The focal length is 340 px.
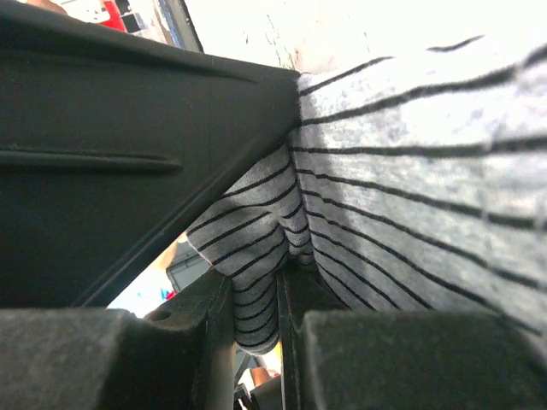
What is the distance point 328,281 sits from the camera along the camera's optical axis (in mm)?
116

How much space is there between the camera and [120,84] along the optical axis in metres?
0.065

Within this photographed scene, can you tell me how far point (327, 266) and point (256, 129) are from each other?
2.16 inches

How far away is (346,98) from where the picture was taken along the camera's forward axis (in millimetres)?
68

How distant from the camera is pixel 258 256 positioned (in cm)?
10.8

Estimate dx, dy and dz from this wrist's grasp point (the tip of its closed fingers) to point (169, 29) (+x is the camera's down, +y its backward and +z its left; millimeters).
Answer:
(-160, -114, 78)

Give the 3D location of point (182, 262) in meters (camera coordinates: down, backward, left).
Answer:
(0.368, -2.207, 0.614)

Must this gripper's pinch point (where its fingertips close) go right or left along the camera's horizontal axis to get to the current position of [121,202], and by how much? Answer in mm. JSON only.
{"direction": "left", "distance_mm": 25}

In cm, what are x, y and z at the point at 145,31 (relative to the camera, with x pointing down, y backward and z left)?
(-27.5, -51.9, 20.3)

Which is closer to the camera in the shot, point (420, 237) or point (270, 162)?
point (420, 237)

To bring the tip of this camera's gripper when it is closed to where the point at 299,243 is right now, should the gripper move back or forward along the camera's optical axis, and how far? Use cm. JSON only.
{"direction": "back", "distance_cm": 3.6}

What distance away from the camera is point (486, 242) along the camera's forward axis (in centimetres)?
5.1

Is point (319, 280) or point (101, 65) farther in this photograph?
point (319, 280)

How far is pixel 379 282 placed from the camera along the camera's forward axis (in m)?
0.087

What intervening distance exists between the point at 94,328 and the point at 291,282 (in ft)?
0.226

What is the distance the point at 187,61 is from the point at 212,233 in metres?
0.052

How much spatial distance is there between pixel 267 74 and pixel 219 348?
6.2 centimetres

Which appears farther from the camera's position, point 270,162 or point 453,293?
point 270,162

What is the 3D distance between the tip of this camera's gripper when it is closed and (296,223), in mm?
45

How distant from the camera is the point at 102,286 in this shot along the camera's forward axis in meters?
0.066

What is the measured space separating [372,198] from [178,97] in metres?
0.048

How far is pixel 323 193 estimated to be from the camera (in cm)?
9.6

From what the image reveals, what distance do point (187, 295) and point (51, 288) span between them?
0.033 metres

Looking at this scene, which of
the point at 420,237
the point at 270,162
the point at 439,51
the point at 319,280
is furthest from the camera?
the point at 319,280

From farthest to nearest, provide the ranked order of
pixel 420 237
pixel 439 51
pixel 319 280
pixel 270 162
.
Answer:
pixel 319 280
pixel 270 162
pixel 420 237
pixel 439 51

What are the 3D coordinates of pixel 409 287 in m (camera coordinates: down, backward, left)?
(0.018, -0.075, -0.030)

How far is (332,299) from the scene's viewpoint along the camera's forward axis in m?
0.085
